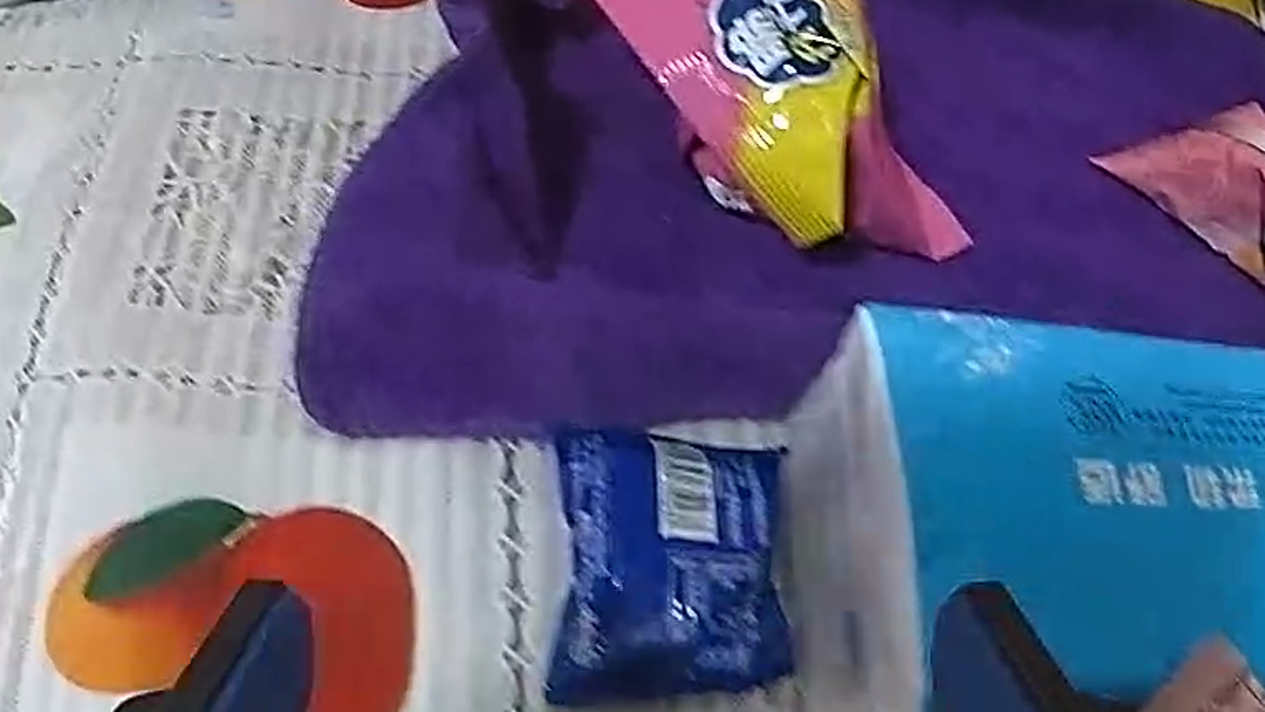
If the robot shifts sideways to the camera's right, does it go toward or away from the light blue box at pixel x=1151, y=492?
Toward.
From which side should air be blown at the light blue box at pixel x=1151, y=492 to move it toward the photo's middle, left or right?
Right.
